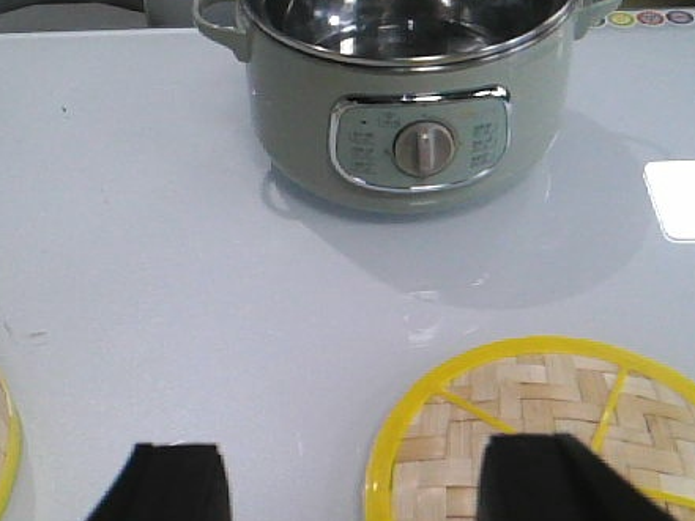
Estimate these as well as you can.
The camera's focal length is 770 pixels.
Report the depth value at the lid at (656, 400).
A: 1992 mm
B: 942 mm
C: 445 mm
Answer: C
Is point (536, 416) or is point (199, 362) the farther one from the camera?
A: point (199, 362)
B: point (536, 416)
Answer: A
Can you measure point (199, 362) to the lid at (656, 400)?
A: 397 mm
B: 279 mm
Answer: B
